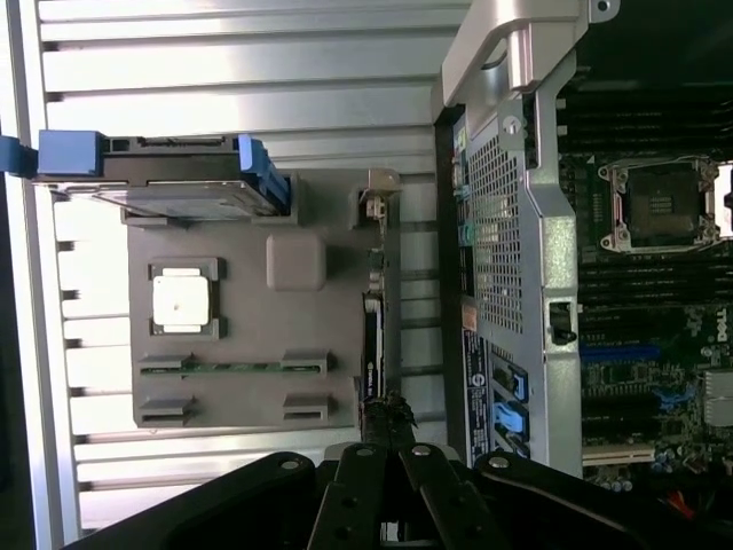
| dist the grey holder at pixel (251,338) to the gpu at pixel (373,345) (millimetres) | 121 |
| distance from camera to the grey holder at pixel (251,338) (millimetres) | 364 |
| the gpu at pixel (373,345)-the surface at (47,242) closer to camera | gpu at pixel (373,345) |
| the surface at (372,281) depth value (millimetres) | 301 |
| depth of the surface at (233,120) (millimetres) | 364 |
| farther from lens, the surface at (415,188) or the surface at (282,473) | surface at (415,188) |
